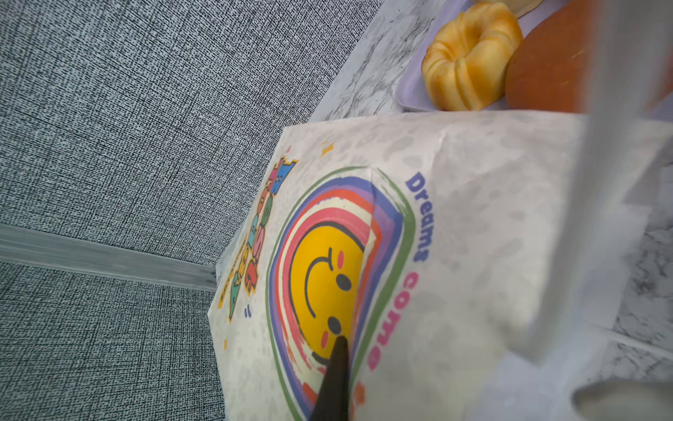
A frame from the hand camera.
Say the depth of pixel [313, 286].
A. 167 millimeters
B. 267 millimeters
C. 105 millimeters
C
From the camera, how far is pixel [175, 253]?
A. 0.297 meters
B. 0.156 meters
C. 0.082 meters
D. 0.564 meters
D
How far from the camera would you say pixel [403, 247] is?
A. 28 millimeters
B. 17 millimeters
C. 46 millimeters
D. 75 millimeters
D
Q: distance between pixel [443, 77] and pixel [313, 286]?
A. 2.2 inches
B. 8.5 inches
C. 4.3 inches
B
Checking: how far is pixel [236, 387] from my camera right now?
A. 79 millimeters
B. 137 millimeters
B
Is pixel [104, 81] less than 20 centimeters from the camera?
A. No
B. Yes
A
